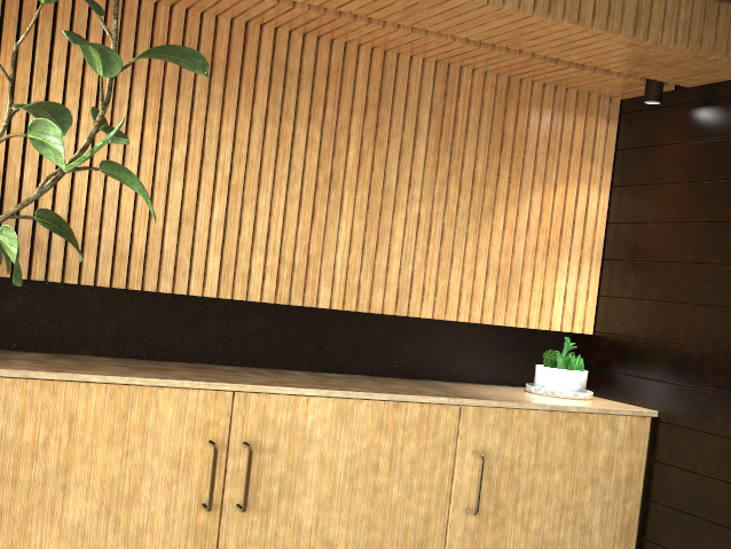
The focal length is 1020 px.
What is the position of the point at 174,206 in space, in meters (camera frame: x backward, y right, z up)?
(-5.10, -0.96, 0.34)

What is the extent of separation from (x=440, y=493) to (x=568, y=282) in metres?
1.70

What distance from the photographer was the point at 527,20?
4.72 metres

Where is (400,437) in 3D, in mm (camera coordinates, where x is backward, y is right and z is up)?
(-5031, 172, -806)

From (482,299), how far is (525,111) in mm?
1112

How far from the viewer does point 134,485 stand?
445 cm

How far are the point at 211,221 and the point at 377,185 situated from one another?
37.9 inches

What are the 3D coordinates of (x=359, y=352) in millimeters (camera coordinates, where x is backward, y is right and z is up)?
(-5811, -37, -446)

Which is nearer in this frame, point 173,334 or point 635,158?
point 173,334

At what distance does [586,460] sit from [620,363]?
0.75 metres

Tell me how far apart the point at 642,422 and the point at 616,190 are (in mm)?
1422

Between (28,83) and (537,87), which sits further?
(537,87)

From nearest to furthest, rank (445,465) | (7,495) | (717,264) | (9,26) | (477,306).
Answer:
(7,495)
(9,26)
(445,465)
(717,264)
(477,306)

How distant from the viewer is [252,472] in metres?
4.69

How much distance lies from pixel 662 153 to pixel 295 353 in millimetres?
2371

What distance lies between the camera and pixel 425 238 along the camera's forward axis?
5.74 meters

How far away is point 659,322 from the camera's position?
228 inches

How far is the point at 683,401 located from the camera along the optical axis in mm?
5554

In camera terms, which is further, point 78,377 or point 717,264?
point 717,264

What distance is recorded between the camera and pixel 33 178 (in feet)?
15.7

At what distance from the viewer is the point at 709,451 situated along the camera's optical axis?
5352 millimetres

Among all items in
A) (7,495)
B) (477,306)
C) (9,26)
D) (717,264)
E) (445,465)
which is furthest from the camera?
(477,306)

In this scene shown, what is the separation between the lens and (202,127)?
515 cm
